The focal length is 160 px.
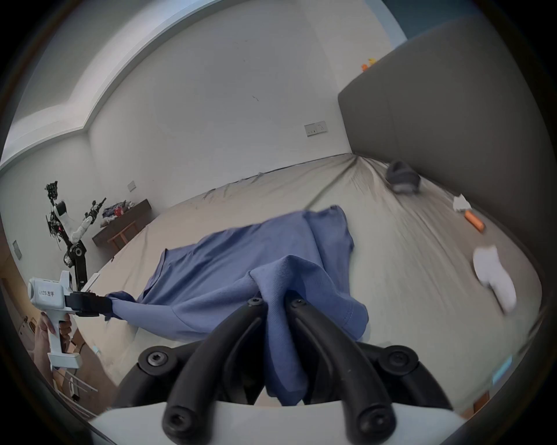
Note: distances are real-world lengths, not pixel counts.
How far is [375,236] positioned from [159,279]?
1.915ft

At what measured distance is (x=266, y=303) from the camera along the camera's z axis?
9.3 cm

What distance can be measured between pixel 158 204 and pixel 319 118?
6.353 feet

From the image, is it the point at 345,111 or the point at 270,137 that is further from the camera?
the point at 270,137

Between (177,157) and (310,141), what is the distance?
126.3 cm

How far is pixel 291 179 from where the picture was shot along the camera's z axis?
2.996 feet

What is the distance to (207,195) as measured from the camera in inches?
52.53

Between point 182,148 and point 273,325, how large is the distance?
1.72 meters

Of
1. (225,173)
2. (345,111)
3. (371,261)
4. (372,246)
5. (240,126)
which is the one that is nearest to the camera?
(371,261)

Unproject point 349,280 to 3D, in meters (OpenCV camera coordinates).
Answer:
(0.119, 0.098, 0.250)

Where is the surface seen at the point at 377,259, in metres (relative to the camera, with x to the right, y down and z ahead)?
(0.182, 0.067, 0.264)

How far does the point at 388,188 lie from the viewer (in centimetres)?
47.3

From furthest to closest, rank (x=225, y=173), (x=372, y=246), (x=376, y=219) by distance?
(x=225, y=173) → (x=376, y=219) → (x=372, y=246)

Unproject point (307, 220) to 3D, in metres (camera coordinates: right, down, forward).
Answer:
(0.077, -0.007, 0.427)

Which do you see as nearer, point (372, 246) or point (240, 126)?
point (372, 246)

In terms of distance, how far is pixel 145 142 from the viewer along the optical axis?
4.165 feet

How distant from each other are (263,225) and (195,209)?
801mm

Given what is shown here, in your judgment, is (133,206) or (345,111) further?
(133,206)

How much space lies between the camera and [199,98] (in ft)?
3.55

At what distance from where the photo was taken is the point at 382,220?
350 mm

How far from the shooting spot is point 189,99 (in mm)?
1080

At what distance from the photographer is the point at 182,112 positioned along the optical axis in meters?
1.14

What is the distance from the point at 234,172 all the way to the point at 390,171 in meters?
1.25
